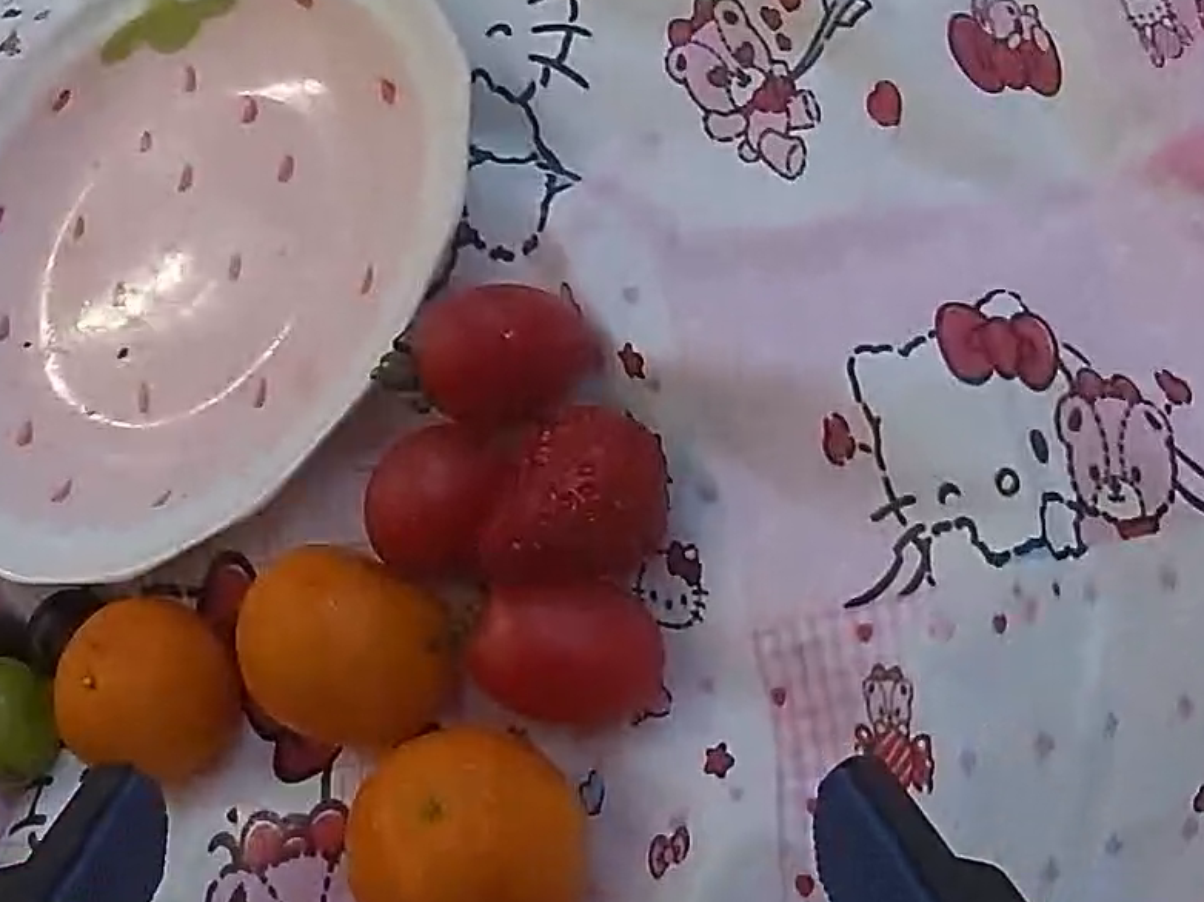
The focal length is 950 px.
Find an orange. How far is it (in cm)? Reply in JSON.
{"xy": [464, 830], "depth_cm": 14.9}
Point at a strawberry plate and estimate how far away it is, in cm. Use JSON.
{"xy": [173, 247], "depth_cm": 25.6}
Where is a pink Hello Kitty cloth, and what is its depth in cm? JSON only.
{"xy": [1113, 73], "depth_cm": 15.7}
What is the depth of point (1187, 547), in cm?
13.2
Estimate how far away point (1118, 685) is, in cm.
13.6
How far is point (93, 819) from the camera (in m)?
0.097
